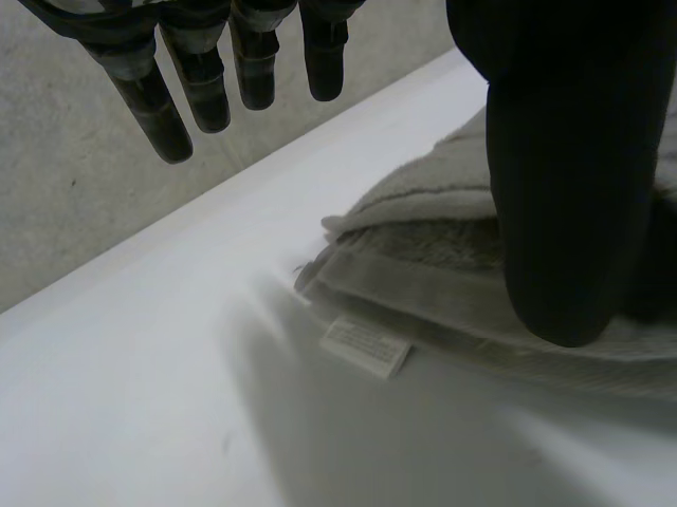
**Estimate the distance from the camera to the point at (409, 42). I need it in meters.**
Estimated at 0.718m.

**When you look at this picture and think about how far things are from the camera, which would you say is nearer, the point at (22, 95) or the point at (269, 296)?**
The point at (269, 296).

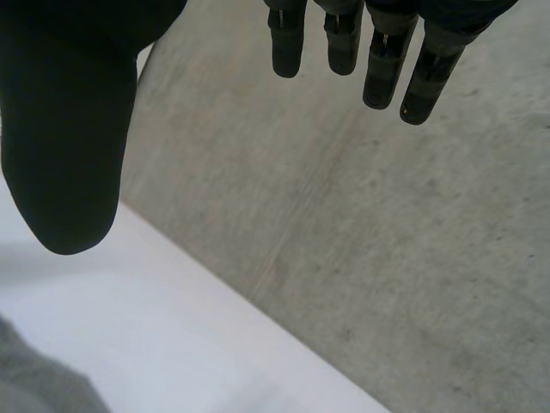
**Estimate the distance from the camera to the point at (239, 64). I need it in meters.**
Estimated at 0.787m.

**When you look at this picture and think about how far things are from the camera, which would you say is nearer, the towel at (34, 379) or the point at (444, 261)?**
The towel at (34, 379).

